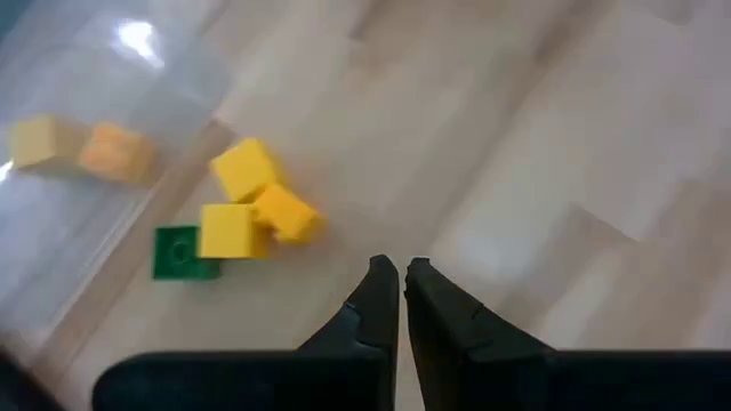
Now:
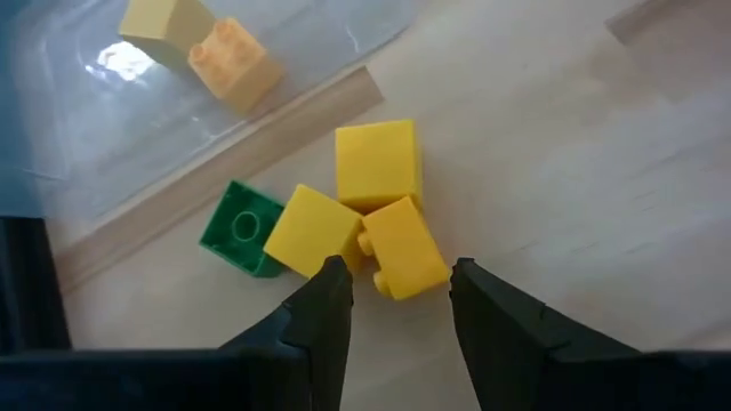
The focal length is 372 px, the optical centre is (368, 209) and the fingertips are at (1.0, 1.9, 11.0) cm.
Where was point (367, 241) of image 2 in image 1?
[263, 218]
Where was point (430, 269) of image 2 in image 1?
[304, 214]
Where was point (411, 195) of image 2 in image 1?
[275, 179]
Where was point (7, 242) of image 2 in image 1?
out of view
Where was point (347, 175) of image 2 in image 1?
[231, 184]
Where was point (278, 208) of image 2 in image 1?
[195, 229]
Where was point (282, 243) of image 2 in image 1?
[212, 246]
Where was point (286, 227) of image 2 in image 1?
[209, 235]
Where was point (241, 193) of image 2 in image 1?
[166, 233]
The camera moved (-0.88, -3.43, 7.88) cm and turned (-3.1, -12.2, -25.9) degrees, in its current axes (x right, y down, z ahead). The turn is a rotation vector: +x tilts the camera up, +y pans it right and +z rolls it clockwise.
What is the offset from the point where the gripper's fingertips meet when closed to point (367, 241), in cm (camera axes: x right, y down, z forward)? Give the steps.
Match in image 1: (263, 218)
Lens distortion: small
Corrected for the turn = (263, 218) rotated by (3.1, 12.2, 25.9) degrees = (353, 171)
Parallax in y = 171 - 241 = -70 px
Pixels from centre = 171 - 209 = -38 px
Depth = (focal length * move down - pixels from centre * move ahead) / parallax = (372 * (-3.43) - (-38) * 7.88) / (-70) = (-1275.96 - (-299.44)) / (-70) = -976.52 / (-70) = 14.0 cm
Right of the camera = (x - centre x) * depth / focal length = (367 - 368) * 14.0 / 372 = 0.0 cm
Down from the camera = (y - centre y) * depth / focal length = (241 - 209) * 14.0 / 372 = 1.2 cm
Offset = (right, down, depth) - fingertips = (0.0, 1.2, 14.0) - (1.0, 1.9, 11.0) = (-1.0, -0.7, 3.0) cm
Between the fingers? no
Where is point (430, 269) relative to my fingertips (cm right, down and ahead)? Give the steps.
Match in image 1: (304, 214)
Lens distortion: small
Corrected for the turn = (304, 214) rotated by (3.1, 12.2, 25.9) degrees = (390, 184)
Parallax in y = 184 - 269 = -85 px
Pixels from centre = 184 - 209 = -25 px
Depth = (focal length * move down - pixels from centre * move ahead) / parallax = (372 * (-3.43) - (-25) * 7.88) / (-85) = (-1275.96 - (-197)) / (-85) = -1078.96 / (-85) = 12.7 cm
Right of the camera = (x - centre x) * depth / focal length = (430 - 368) * 12.7 / 372 = 2.1 cm
Down from the camera = (y - centre y) * depth / focal length = (269 - 209) * 12.7 / 372 = 2.0 cm
Offset = (right, down, depth) - fingertips = (2.1, 2.0, 12.7) - (1.0, 1.9, 11.0) = (1.1, 0.1, 1.7) cm
Between the fingers? no
